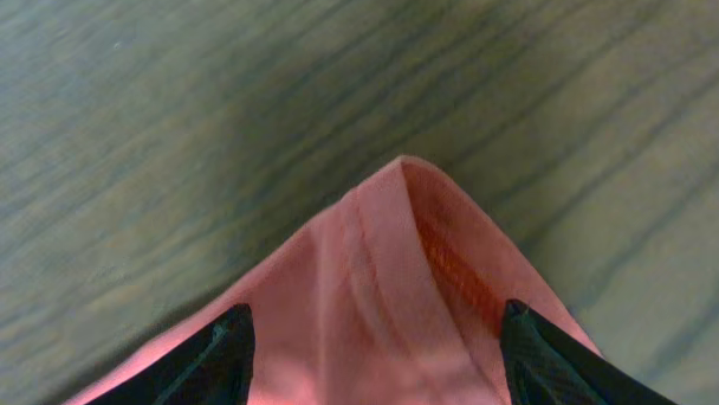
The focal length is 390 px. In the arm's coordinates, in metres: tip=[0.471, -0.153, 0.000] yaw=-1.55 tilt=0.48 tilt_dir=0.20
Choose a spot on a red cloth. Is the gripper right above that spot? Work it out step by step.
Red cloth: pixel (376, 295)
Going straight down, the gripper lands at: (376, 326)
Offset right in the image ≈ -0.001 m
Offset up in the image ≈ 0.008 m
Image right, in the arm's axes = (cos(yaw), sin(yaw)) = (cos(-1.55), sin(-1.55)) = (0.021, -1.000)
Image up, in the arm's axes = (-sin(yaw), cos(yaw)) = (1.000, 0.021)
Move = offset right × image right + offset up × image up = -0.001 × (0.021, -1.000) + 0.008 × (1.000, 0.021) = (0.008, 0.001) m
Target = tip + move = (0.471, -0.153) + (0.008, 0.001) = (0.479, -0.152) m
Length of the move = √(0.008² + 0.001²) = 0.008 m
Lined up (within 0.02 m)? 0.008 < 0.02, so yes
